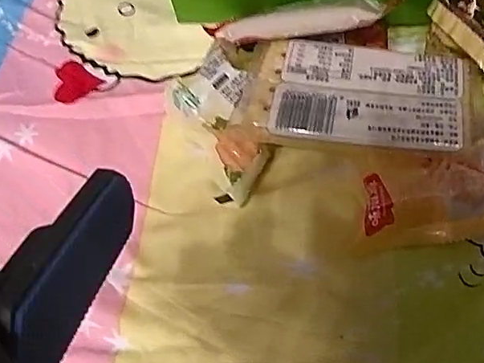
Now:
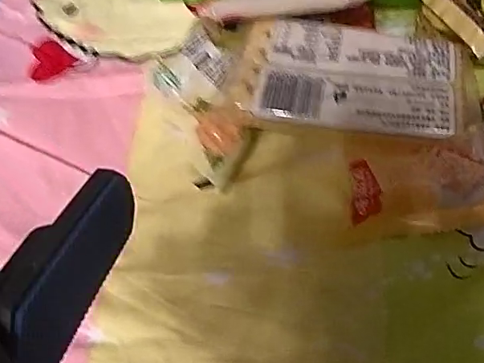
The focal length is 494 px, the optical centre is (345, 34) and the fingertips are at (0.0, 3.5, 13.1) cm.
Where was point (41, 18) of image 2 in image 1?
[64, 40]
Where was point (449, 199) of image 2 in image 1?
[459, 210]
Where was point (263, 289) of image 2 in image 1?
[283, 299]
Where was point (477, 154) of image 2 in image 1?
out of view
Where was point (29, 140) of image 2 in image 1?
[54, 158]
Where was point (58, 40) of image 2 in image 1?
[81, 62]
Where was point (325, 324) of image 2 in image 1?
[341, 332]
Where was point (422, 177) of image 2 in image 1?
[432, 190]
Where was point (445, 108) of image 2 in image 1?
[454, 122]
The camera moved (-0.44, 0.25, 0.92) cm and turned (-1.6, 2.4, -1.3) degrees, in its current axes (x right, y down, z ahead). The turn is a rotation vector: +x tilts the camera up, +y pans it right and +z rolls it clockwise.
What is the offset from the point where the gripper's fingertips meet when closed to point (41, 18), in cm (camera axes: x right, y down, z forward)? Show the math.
In image 1: (64, 40)
Lens distortion: too large to triangulate
Depth ≈ 25.9 cm
Right of the camera ≈ -18.5 cm
Down from the camera ≈ -1.0 cm
Offset = (right, down, depth) − fingertips = (-18.5, -1.0, 25.9) − (0.0, 3.5, 13.1) = (-18.5, -4.5, 12.8) cm
Between the fingers? no
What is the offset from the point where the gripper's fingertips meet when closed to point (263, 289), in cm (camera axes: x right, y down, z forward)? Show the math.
In image 1: (283, 299)
Lens distortion: too large to triangulate
Depth ≈ 18.6 cm
Right of the camera ≈ -3.4 cm
Down from the camera ≈ 10.8 cm
Offset = (right, down, depth) − fingertips = (-3.4, 10.8, 18.6) − (0.0, 3.5, 13.1) = (-3.4, 7.3, 5.5) cm
Between the fingers? no
